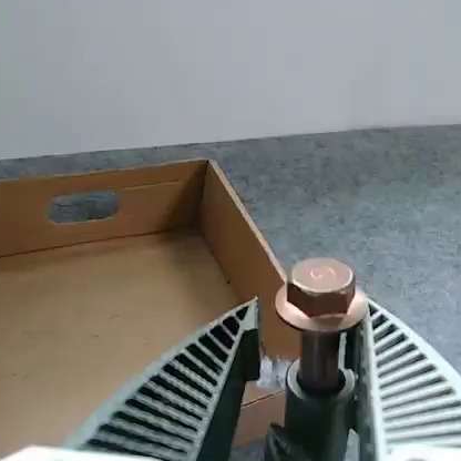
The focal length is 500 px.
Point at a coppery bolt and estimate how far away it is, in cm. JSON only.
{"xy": [320, 286], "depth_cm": 10.7}
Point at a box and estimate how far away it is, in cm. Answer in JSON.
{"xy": [49, 310], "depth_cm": 32.2}
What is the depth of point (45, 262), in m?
0.350
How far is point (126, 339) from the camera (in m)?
0.317
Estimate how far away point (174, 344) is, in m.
0.322
